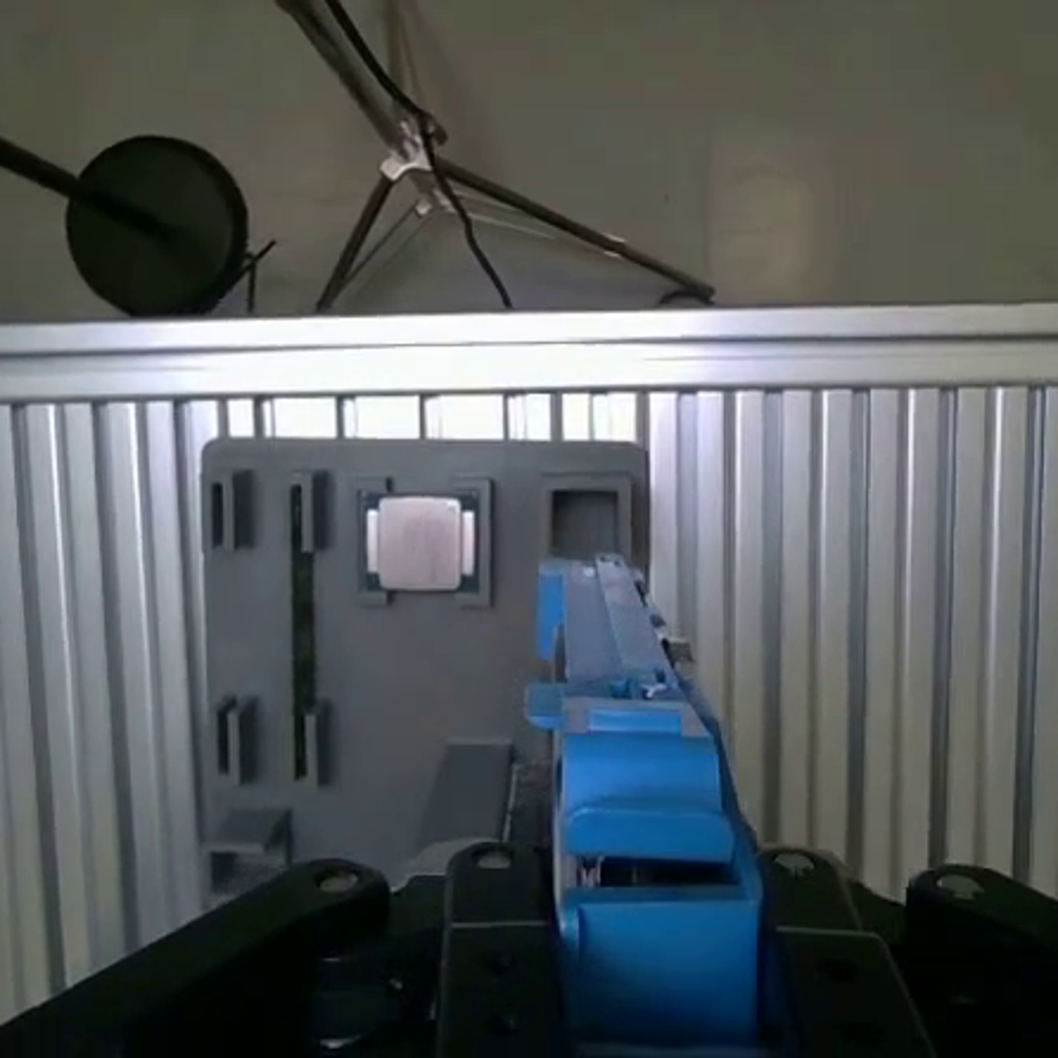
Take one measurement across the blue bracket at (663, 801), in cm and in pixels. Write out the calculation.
Actual size ≈ 2.2 cm
Opposite edges: (555, 815), (734, 792)
Size in pixels = √((734 - 555)² + (815 - 792)²) = 180 px
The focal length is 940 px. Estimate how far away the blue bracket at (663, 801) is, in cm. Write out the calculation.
Depth = focal length × actual size / size in pixels = 940 × 2.2 / 180 = 11.5 cm
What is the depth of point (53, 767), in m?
0.451
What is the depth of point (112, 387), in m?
0.442
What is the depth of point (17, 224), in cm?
122.0
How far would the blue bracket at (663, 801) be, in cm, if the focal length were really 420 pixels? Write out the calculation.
Depth = focal length × actual size / size in pixels = 420 × 2.2 / 180 = 5.1 cm
